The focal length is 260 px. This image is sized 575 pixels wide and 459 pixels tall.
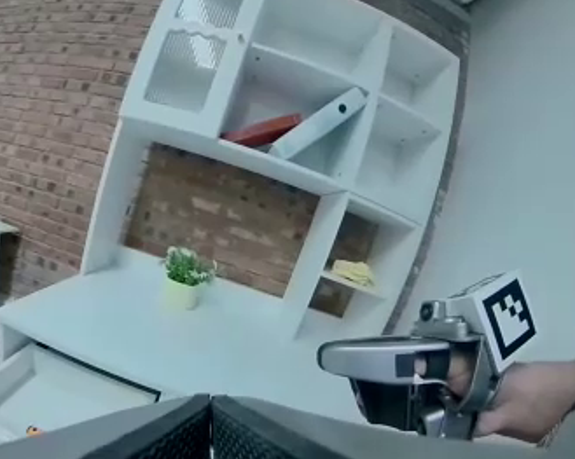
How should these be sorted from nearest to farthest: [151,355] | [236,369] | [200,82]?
[151,355] → [236,369] → [200,82]

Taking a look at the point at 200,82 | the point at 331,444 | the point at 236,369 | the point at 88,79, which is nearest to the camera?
the point at 331,444

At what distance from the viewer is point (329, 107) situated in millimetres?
793

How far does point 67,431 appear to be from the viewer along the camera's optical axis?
4.6 cm

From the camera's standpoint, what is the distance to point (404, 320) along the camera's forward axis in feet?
3.99

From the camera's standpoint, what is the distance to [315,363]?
0.73 m

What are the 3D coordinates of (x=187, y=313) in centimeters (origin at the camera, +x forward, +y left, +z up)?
(72.2, 29.1, -25.2)

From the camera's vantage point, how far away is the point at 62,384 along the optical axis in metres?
0.41

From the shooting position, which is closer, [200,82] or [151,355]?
[151,355]

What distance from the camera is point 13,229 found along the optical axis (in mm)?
779

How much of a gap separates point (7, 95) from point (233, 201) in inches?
49.16

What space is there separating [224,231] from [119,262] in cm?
44.1

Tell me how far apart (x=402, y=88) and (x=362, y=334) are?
100.7cm

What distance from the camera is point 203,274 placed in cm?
78.4

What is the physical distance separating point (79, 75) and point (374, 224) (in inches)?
56.43

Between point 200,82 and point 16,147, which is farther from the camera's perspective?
point 16,147

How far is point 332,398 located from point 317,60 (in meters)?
1.15

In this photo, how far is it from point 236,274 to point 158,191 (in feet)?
1.55

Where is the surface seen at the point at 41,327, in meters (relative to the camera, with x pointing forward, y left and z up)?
(0.339, 0.464, -0.182)

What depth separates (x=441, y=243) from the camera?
119.7 cm

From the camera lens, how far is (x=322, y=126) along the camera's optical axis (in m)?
0.79

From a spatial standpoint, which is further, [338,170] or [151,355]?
[338,170]

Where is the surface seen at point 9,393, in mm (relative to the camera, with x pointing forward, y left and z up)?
(293, 580, -351)
